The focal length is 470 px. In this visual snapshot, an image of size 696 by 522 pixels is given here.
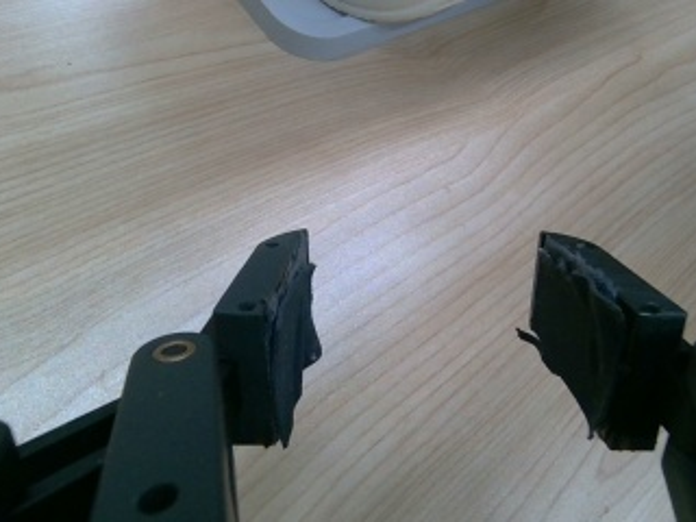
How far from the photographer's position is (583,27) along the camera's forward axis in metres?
0.268

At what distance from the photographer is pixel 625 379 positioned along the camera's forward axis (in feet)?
0.237

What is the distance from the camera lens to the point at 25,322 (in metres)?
0.136

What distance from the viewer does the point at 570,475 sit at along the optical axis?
0.154 m

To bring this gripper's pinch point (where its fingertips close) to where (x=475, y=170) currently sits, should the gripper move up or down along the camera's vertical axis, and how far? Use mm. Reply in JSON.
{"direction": "up", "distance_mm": 41}

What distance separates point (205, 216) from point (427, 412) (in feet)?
0.322

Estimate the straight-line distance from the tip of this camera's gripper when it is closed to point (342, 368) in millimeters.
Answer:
55

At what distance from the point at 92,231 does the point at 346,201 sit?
0.277ft

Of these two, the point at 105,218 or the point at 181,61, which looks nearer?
the point at 105,218

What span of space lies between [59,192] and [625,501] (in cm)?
21.2

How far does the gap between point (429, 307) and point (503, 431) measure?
48 mm

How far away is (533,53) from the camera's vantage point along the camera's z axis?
0.245 metres

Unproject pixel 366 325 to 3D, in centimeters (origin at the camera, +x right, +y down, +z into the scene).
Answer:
(0.6, 2.2, 15.9)

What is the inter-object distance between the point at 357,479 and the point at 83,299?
0.096 meters

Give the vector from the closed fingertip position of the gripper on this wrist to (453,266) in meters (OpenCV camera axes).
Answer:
(0.023, 0.000, 0.066)

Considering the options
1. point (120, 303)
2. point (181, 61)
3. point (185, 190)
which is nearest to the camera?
point (120, 303)

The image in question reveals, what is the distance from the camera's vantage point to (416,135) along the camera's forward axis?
0.200 meters

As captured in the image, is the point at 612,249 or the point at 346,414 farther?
the point at 612,249

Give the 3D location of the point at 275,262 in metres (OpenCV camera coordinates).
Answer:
(-0.014, 0.000, 0.091)

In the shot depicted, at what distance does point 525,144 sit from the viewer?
0.214m

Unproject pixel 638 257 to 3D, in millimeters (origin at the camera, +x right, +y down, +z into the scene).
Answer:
(130, -1, 202)

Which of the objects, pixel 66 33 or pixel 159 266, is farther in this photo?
pixel 66 33

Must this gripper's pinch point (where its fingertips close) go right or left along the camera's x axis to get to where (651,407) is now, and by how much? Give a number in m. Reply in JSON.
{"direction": "right", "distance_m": 0.033}

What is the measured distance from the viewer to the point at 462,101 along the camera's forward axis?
0.216 m

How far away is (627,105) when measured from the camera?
247mm

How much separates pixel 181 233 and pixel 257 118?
5.7 cm

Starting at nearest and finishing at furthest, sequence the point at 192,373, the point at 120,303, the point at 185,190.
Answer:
the point at 192,373
the point at 120,303
the point at 185,190
